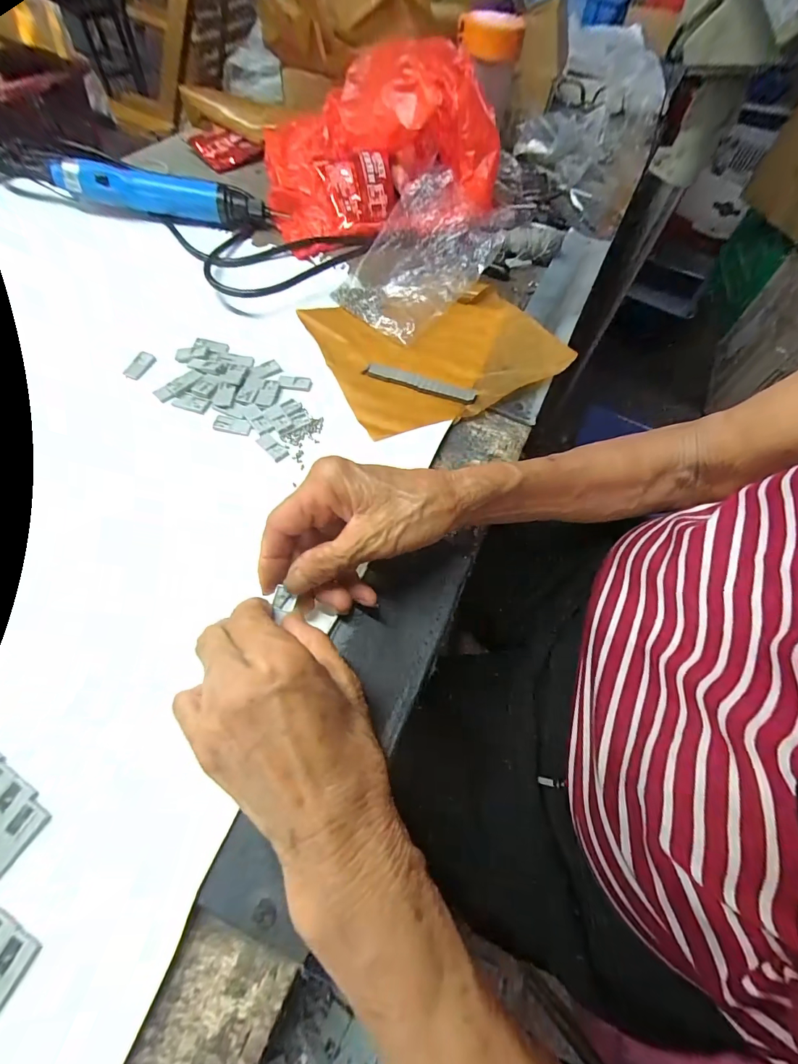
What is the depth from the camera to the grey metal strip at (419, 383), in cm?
35.5
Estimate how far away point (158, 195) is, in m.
0.43
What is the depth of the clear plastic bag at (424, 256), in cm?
38.9
